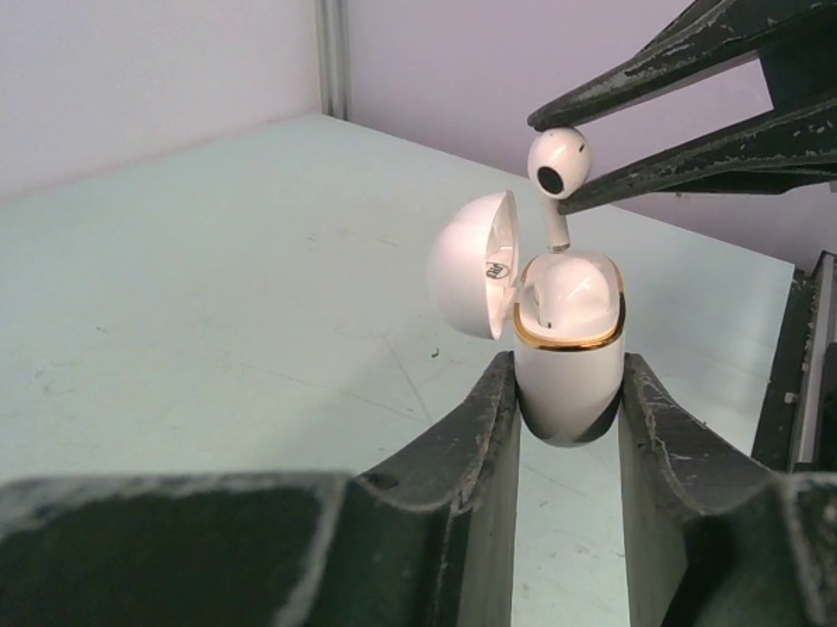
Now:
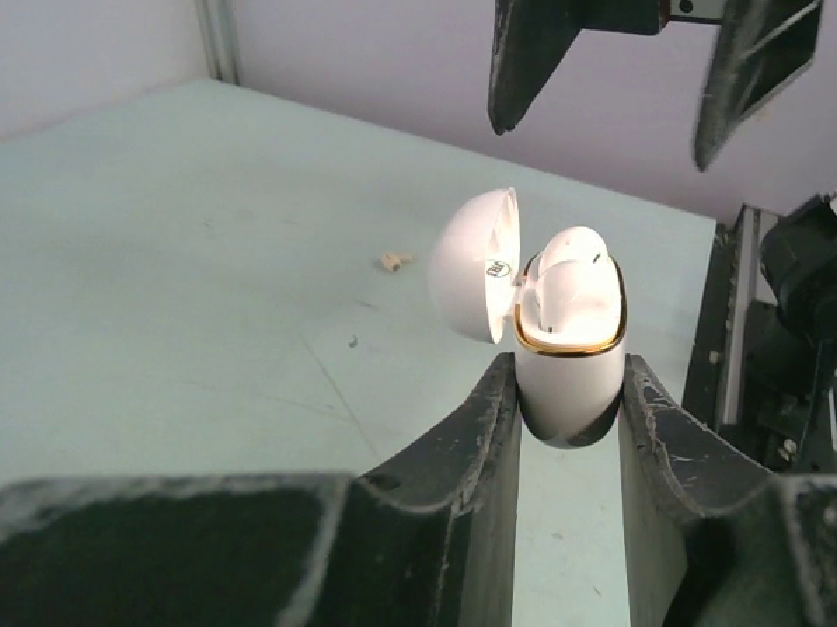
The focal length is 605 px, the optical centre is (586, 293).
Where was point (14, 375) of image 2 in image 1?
[140, 357]
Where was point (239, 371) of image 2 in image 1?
[329, 370]
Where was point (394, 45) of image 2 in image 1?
[489, 87]
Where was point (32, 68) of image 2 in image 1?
[181, 98]
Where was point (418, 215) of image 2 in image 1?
hidden
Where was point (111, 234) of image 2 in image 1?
[228, 242]
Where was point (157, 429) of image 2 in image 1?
[254, 416]
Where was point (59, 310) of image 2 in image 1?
[180, 304]
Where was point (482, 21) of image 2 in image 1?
[573, 66]
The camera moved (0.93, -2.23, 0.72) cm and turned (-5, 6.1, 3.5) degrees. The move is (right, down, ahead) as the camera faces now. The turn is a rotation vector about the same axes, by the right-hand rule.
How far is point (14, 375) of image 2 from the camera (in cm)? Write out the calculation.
In image 1: (140, 357)
Lens distortion: small
Corrected for the turn = (140, 357) rotated by (5, -6.1, -3.5) degrees = (40, 339)
Disparity in y = 339 − 375 = -36 px
Pixels from centre = 339 − 293 = 46 px
Depth = (focal length × move down − pixels from centre × move ahead) ÷ disparity = (605 × (-2.23) − 46 × 0.72) ÷ (-36) = (-1349.15 − 33.12) ÷ (-36) = -1382.27 ÷ (-36) = 38.4 cm
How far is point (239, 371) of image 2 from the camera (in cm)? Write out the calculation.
In image 1: (329, 370)
Lens distortion: small
Corrected for the turn = (329, 370) rotated by (5, -6.1, -3.5) degrees = (256, 338)
Disparity in y = 338 − 371 = -33 px
Pixels from centre = 338 − 293 = 45 px
Depth = (focal length × move down − pixels from centre × move ahead) ÷ disparity = (605 × (-2.23) − 45 × 0.72) ÷ (-33) = (-1349.15 − 32.4) ÷ (-33) = -1381.55 ÷ (-33) = 41.9 cm
